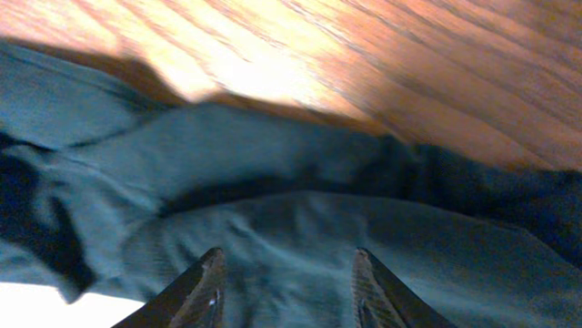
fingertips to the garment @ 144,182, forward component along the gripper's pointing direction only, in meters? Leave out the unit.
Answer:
0.055
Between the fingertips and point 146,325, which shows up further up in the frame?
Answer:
the fingertips
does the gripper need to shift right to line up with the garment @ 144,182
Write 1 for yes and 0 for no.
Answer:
0
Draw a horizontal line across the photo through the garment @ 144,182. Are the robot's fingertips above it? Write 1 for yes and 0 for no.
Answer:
0
